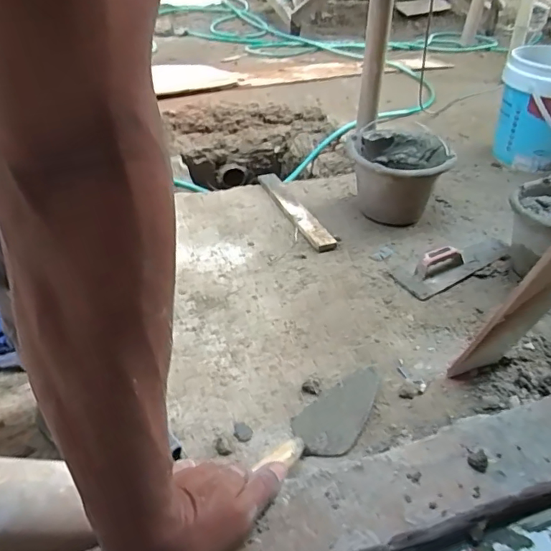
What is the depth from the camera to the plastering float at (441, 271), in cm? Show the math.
Edges: (402, 287), (503, 242)
True span across the line of sight ≈ 23.3 cm
Span in pixels = √((503 − 402)² + (287 − 242)²) = 111 px
Focal length ≈ 480 px
Distance = focal length × true span ÷ span in pixels = 480 × 23.3 ÷ 111 = 100.8 cm
